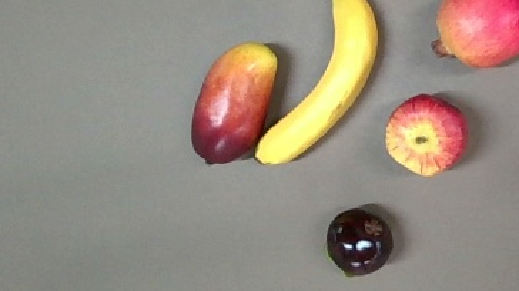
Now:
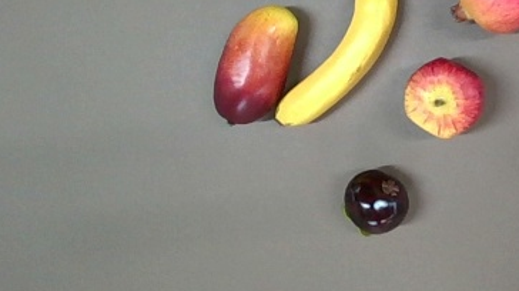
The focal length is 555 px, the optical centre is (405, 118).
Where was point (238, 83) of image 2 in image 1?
[216, 122]
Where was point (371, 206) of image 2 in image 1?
[354, 246]
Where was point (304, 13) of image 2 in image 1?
[283, 50]
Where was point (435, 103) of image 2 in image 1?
[417, 140]
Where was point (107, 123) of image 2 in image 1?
[83, 163]
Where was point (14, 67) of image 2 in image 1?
out of view
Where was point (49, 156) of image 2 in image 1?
[23, 198]
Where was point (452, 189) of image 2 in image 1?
[437, 226]
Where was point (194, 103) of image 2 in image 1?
[172, 142]
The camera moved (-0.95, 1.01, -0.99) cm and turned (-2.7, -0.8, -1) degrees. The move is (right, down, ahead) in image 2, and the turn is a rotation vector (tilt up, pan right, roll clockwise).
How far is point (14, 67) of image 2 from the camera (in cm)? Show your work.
Same point in image 1: out of view, so can't triangulate
Depth by eye ≈ 62.4 cm
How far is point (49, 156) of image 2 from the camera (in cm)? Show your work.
Same point in image 1: (23, 198)
Lens distortion: small
Corrected for the turn = (23, 198) rotated by (2.7, 0.8, 1) degrees = (35, 164)
Parallax in x = 35 − 49 = -14 px
Pixels from centre = 35 − 405 = -370 px
Depth = (focal length × move right − pixels from centre × move ahead) / parallax = (555 × (-0.95) − (-370) × (-0.99)) / (-14) = (-527.25 − 366.3) / (-14) = -893.55 / (-14) = 63.8 cm
